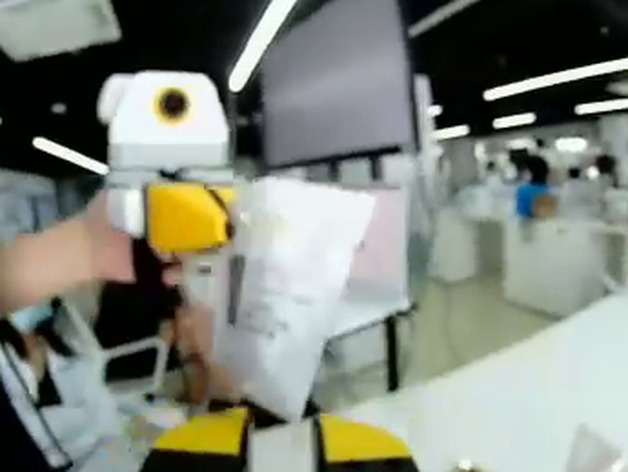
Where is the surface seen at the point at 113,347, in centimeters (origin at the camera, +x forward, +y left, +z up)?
(142.1, 83.4, -47.0)

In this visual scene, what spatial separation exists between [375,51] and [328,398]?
6.029 ft

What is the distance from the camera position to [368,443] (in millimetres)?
92

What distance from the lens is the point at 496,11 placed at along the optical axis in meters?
3.012

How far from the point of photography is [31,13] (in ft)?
5.398

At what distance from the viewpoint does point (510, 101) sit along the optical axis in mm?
4747

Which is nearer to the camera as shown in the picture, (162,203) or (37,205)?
(162,203)

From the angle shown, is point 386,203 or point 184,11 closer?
point 386,203

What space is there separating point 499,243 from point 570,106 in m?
2.541

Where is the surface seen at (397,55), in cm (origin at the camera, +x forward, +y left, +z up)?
(58.4, -14.3, 29.8)

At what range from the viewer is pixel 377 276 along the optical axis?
0.832 meters

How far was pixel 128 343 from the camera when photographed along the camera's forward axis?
4.727 ft

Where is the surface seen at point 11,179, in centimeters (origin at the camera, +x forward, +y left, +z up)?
(414.5, 418.8, 80.8)

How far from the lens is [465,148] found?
181.16 inches

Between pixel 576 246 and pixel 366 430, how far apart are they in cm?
276.3

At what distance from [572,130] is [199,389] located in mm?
5123

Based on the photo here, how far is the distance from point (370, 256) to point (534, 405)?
1.544 ft

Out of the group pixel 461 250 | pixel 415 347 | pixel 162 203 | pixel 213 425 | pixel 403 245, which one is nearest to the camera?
pixel 213 425

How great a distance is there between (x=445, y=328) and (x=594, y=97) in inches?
147.79

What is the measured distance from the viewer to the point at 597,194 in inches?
106.57

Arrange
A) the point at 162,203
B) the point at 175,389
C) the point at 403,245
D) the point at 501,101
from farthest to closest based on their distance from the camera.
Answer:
the point at 501,101
the point at 175,389
the point at 403,245
the point at 162,203

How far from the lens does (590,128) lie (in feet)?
12.821

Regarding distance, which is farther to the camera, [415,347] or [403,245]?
[415,347]
